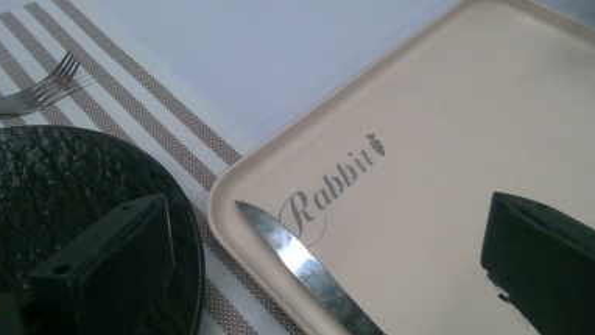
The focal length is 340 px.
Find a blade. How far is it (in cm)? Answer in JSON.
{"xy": [299, 260], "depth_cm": 18.7}
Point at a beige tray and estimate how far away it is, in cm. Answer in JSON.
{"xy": [485, 105], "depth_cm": 26.5}
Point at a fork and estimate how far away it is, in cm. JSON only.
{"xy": [28, 100], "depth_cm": 24.2}
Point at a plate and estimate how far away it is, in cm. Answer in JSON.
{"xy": [49, 175], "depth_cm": 19.4}
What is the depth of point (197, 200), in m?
0.208
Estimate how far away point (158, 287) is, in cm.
8.4
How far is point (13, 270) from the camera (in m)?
0.171
